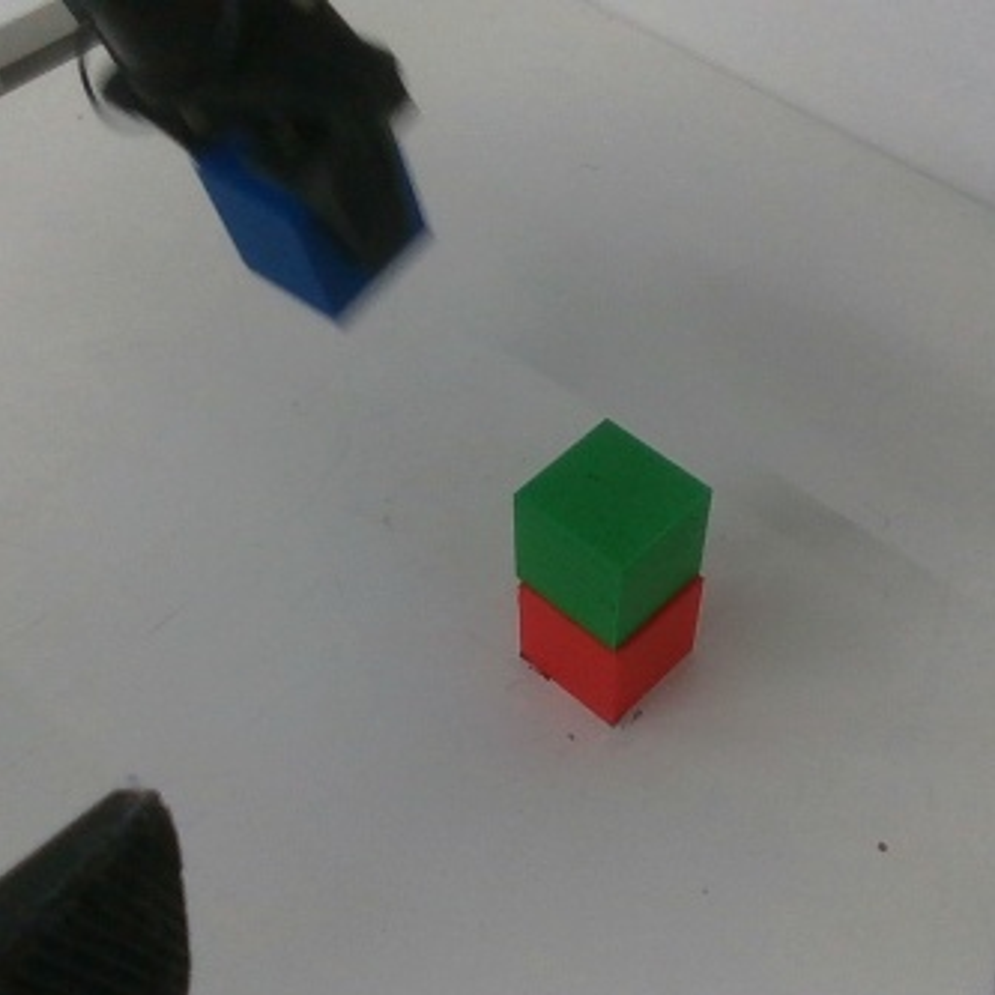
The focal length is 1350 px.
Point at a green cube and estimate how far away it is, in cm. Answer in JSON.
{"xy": [614, 509], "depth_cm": 45.9}
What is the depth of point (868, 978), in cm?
46.8
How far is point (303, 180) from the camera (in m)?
0.41
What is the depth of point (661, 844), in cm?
49.7
